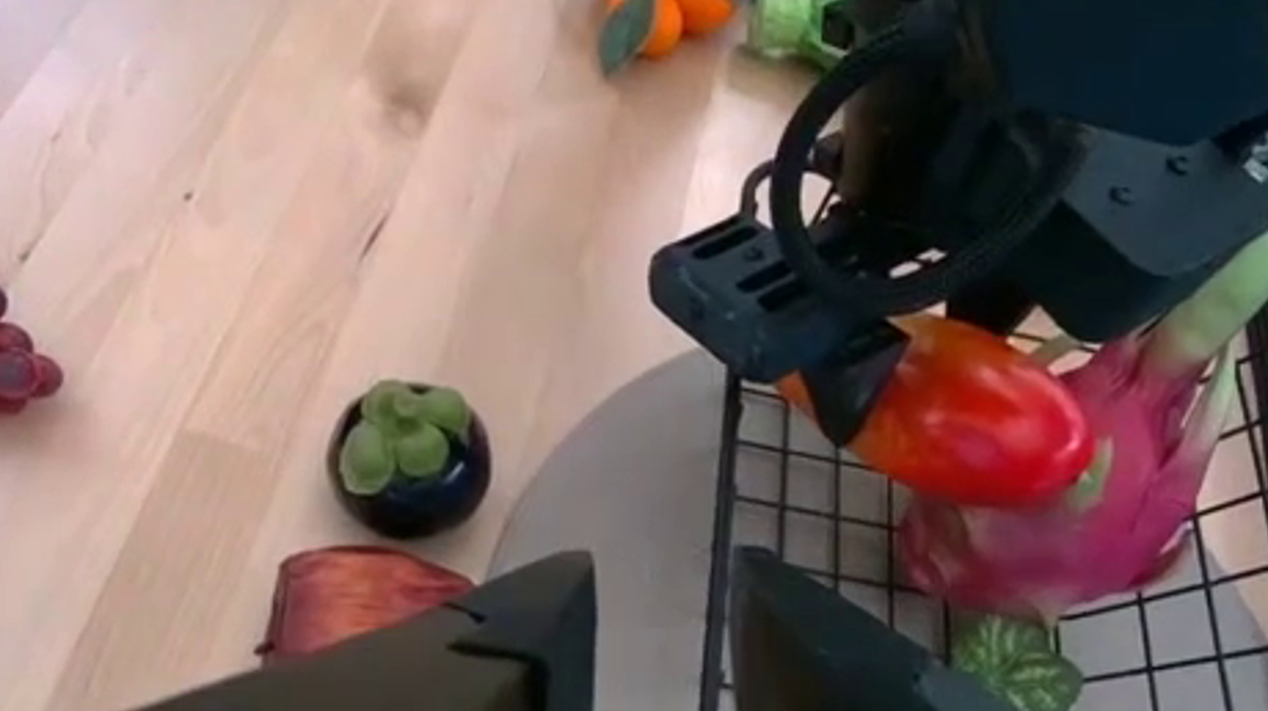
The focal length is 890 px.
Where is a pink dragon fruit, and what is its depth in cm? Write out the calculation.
Pixel: (1018, 563)
Edge pixels: (1083, 365), (1194, 498)
Size in pixels = √((1194 − 1083)² + (498 − 365)²) = 173 px
Physical size ≈ 6.7 cm
Depth = focal length × physical size / size in pixels = 890 × 6.7 / 173 = 34.5 cm
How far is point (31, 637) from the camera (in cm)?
32.8
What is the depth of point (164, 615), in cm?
34.0
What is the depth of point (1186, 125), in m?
0.17
